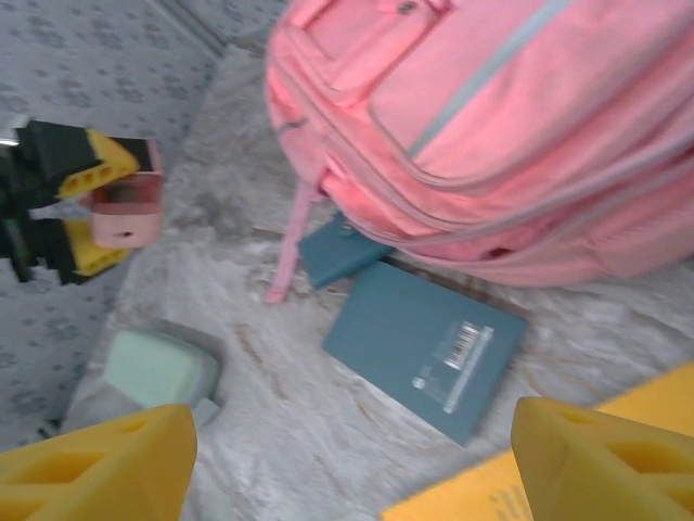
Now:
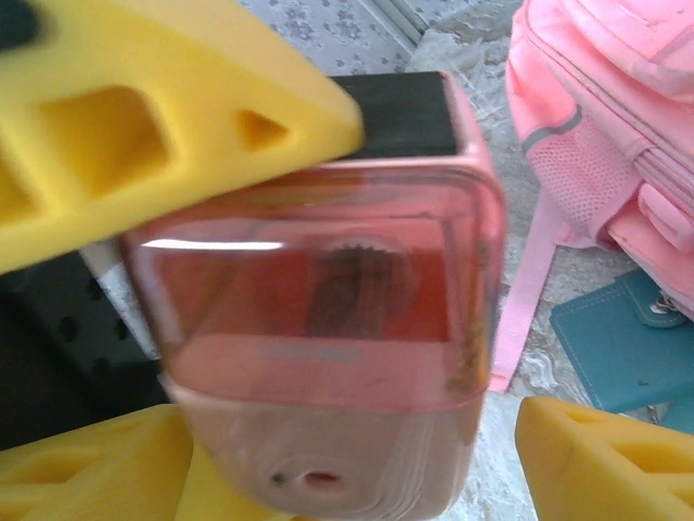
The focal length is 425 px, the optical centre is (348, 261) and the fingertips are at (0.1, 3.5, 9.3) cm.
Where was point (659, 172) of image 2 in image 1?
[331, 147]
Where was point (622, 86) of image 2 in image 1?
[317, 97]
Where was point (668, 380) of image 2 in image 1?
[345, 260]
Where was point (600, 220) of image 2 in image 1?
[316, 179]
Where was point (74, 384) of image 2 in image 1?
out of view
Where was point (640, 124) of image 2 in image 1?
[323, 119]
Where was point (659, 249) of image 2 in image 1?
[340, 191]
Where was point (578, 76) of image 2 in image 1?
[298, 90]
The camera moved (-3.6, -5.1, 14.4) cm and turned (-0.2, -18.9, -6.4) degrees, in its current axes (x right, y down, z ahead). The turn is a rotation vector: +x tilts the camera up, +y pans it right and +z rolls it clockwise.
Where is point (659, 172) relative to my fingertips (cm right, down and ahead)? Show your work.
Same point in image 1: (331, 147)
Lens distortion: small
With the camera's turn undone = (331, 147) rotated by (0.2, 18.9, 6.4) degrees = (488, 147)
Disparity in x = 488 - 659 = -171 px
Pixels from centre = 488 - 348 = 140 px
Depth = (focal length × move right - pixels from centre × move ahead) / disparity = (425 × (-3.6) - 140 × 14.4) / (-171) = (-1530 - 2016) / (-171) = -3546 / (-171) = 20.7 cm
Right of the camera ≈ 15.4 cm
Down from the camera ≈ -4.4 cm
Offset = (right, down, depth) - fingertips = (15.4, -4.4, 20.7) - (0.1, 3.5, 9.3) = (15.3, -7.9, 11.4) cm
Would the fingertips close on that exact spot? no
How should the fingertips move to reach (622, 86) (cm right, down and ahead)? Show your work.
Same point in image 1: (317, 97)
Lens distortion: small
With the camera's turn undone = (317, 97) rotated by (0.2, 18.9, 6.4) degrees = (479, 94)
Disparity in x = 479 - 622 = -143 px
Pixels from centre = 479 - 348 = 131 px
Depth = (focal length × move right - pixels from centre × move ahead) / disparity = (425 × (-3.6) - 131 × 14.4) / (-143) = (-1530 - 1886.4) / (-143) = -3416.4 / (-143) = 23.9 cm
Right of the camera ≈ 15.7 cm
Down from the camera ≈ -10.0 cm
Offset = (right, down, depth) - fingertips = (15.7, -10.0, 23.9) - (0.1, 3.5, 9.3) = (15.6, -13.5, 14.6) cm
Would the fingertips close on that exact spot? no
